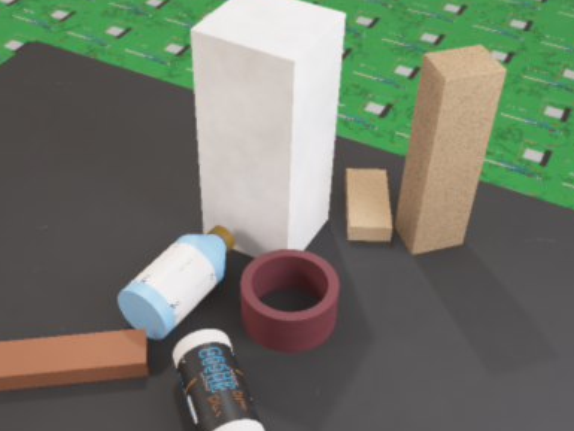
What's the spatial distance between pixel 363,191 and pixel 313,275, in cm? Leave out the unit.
15.6
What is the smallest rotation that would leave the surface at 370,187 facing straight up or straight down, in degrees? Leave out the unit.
0
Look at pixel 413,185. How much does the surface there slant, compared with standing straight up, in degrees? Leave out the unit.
0
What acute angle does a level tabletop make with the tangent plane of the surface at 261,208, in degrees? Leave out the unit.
90
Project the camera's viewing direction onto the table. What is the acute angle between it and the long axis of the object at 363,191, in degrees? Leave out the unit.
0
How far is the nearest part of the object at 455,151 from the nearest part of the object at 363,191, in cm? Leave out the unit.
0.7
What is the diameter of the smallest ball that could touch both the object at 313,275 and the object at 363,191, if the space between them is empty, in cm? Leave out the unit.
8.3
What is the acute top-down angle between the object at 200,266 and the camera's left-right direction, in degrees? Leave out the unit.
57
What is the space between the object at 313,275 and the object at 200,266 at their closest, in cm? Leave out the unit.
2.6
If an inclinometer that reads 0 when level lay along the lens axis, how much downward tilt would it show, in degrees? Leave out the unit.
42
